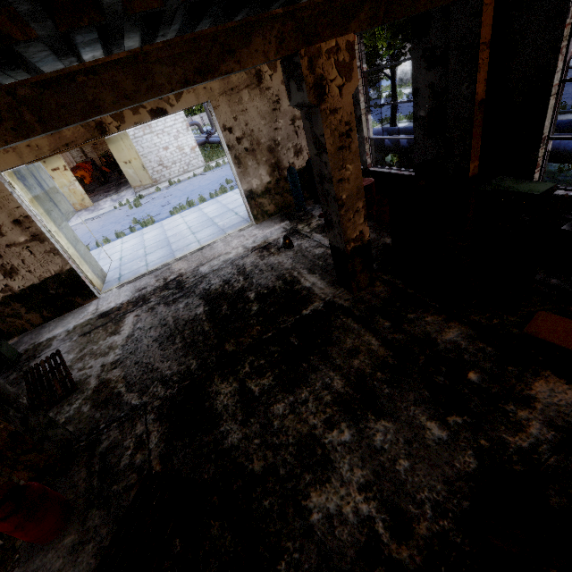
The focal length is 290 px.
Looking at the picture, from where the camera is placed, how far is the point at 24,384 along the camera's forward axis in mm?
6367

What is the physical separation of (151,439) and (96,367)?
2.76 metres

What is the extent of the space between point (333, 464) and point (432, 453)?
43.4 inches

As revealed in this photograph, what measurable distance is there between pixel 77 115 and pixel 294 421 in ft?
14.3

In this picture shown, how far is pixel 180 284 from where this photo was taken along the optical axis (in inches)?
320

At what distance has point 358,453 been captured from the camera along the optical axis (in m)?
3.38

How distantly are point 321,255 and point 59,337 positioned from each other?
7297 mm

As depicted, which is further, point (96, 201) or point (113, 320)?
point (96, 201)

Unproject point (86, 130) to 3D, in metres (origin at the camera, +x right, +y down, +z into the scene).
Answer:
(-5.02, -3.92, 7.19)

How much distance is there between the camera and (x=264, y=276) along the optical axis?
7.20m

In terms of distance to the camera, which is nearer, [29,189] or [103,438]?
[103,438]

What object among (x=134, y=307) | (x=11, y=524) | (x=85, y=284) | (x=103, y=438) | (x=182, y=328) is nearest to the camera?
(x=11, y=524)

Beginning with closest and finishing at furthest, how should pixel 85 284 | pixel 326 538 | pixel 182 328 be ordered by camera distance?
pixel 326 538, pixel 182 328, pixel 85 284

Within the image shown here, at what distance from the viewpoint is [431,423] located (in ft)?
11.2

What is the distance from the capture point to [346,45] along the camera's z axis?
3.65 m

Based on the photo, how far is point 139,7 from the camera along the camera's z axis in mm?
2457

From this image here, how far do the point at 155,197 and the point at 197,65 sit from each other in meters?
19.1

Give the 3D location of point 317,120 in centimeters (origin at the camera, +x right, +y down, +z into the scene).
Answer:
(44, -231, 399)

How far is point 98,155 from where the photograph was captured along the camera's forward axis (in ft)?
212

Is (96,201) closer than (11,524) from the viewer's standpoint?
No

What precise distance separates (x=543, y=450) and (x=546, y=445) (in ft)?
0.23

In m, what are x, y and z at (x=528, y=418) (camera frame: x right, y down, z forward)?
(2.70, 1.48, 3.18)

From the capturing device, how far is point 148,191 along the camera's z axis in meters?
22.9
